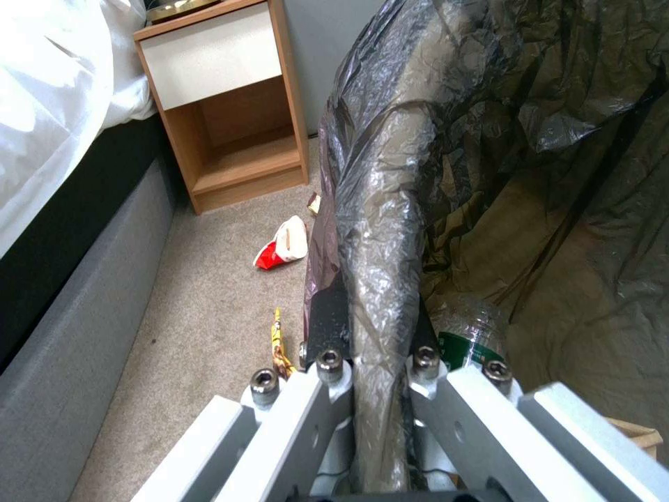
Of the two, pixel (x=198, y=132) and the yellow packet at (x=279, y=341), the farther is pixel (x=198, y=132).
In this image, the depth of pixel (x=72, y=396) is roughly 500 millimetres.
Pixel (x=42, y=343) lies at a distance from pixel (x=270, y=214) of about 620 millimetres.
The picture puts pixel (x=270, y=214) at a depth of 1020 millimetres.
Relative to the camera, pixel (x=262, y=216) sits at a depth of 1018 millimetres.
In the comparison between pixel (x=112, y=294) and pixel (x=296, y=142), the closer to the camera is pixel (x=112, y=294).
